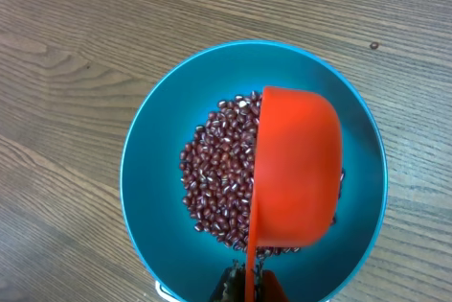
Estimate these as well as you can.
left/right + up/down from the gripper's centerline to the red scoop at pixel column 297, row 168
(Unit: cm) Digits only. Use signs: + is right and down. [1.3, -3.1]
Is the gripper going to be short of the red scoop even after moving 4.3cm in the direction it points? no
